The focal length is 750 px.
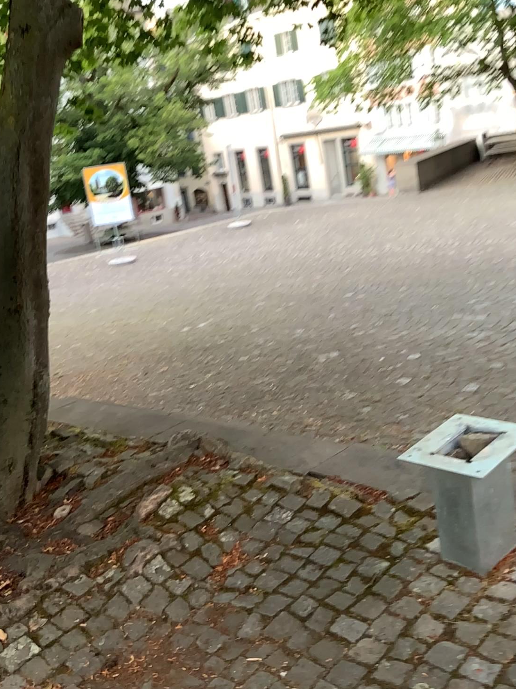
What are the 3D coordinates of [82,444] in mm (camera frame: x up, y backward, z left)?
(-509, -3881, 897)

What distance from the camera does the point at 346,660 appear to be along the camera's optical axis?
2173 millimetres

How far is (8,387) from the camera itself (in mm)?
3315

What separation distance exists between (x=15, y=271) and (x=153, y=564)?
1376 millimetres

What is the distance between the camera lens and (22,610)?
261cm

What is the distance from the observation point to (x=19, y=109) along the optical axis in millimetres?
3150

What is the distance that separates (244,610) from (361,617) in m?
0.39

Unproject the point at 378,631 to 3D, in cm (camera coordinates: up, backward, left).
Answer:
(-85, -225, -36)

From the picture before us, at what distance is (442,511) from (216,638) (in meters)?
0.83

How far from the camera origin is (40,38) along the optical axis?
305cm

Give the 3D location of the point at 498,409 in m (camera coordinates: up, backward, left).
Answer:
(-0.37, -4.27, -1.37)

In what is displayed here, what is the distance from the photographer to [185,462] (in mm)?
3448

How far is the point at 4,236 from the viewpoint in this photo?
321 centimetres

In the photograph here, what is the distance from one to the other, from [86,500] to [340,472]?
110cm

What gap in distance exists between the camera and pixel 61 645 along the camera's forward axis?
8.05 feet

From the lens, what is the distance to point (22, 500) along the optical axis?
3346 millimetres
